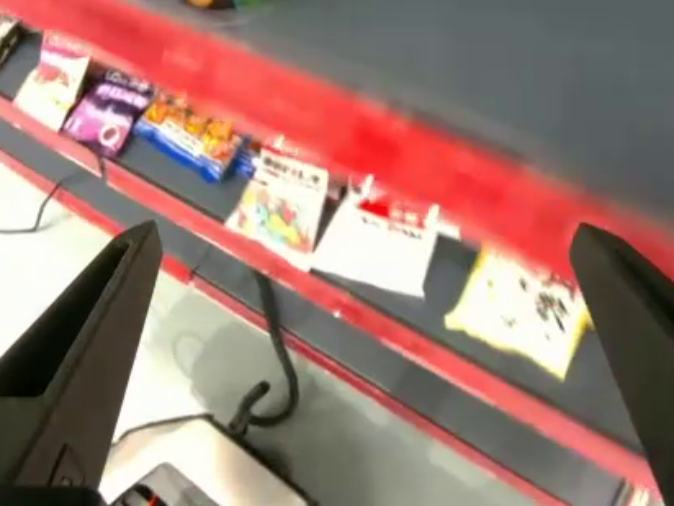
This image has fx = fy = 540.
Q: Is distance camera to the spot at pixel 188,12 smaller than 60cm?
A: yes
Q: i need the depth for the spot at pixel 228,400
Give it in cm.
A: Its depth is about 111.8cm.
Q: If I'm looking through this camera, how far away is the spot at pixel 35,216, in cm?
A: Around 136.7cm.
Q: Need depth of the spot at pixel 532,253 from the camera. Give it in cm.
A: Looks like 22.9cm.
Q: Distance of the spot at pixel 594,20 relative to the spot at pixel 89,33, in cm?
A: About 26.8cm, straight-line.
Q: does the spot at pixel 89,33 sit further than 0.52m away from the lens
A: no
